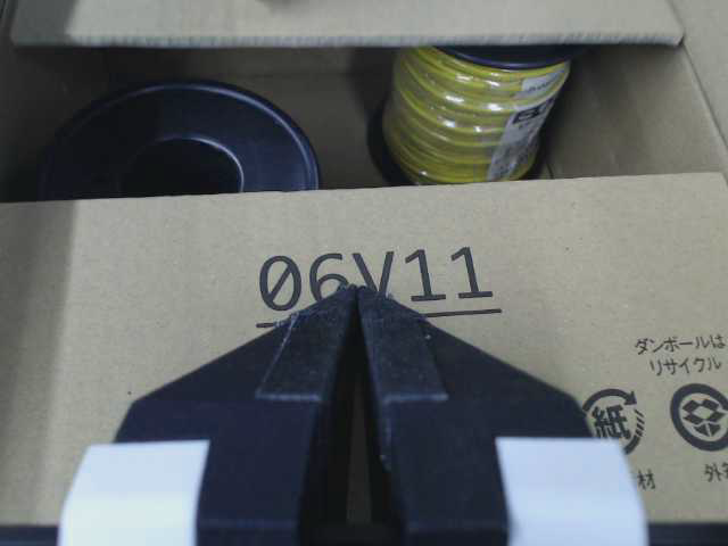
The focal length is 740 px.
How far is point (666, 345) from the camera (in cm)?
16.6
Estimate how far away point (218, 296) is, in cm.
16.8
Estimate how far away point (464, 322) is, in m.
0.167
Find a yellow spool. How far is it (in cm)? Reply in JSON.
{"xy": [463, 120], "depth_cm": 29.3}
